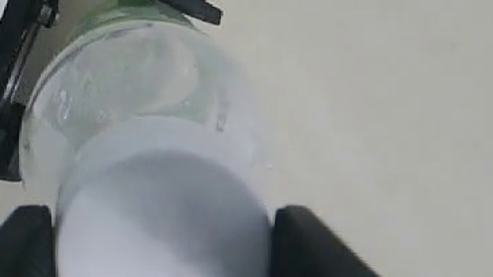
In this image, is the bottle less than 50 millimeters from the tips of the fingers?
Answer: yep
